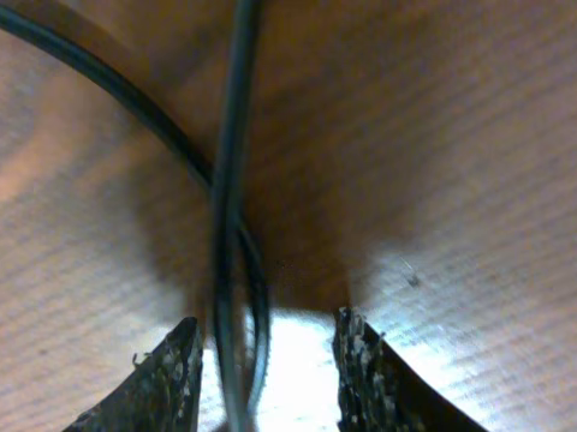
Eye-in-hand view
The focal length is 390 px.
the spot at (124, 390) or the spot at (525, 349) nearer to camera the spot at (124, 390)
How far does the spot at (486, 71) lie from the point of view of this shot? 79mm
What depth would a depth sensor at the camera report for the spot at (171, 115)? 82mm
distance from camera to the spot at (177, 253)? 92mm
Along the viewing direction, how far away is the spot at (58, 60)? 79mm
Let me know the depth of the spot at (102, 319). 98mm
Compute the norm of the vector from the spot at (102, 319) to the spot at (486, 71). 105mm
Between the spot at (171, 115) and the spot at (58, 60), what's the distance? 27mm
